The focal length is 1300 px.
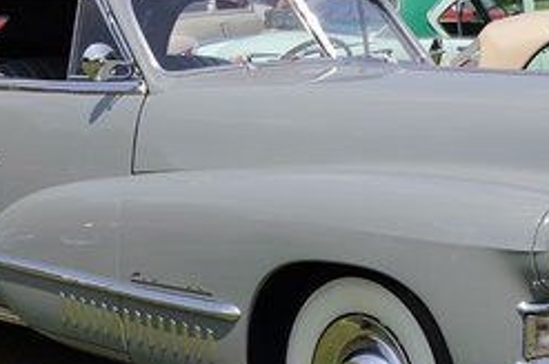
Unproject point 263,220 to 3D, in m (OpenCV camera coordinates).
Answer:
(-0.03, 0.11, 3.80)

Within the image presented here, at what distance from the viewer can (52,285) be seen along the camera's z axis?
14.6 ft

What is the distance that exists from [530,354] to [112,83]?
188cm

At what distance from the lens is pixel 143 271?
164 inches

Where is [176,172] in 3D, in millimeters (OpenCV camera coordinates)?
(-317, -31, 4233)

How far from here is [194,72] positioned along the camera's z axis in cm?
452

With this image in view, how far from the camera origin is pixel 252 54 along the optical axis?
4.66 m

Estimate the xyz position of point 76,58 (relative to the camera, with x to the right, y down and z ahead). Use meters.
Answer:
(-0.71, -0.44, 4.71)

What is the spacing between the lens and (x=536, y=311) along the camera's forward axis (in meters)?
3.24

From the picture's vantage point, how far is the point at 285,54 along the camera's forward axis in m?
4.72

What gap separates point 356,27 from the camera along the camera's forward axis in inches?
202

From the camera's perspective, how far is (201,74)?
4503 millimetres

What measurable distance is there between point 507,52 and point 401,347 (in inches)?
196

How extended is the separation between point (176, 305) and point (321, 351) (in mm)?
516

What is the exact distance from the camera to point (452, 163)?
3762 millimetres

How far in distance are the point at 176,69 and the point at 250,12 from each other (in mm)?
458
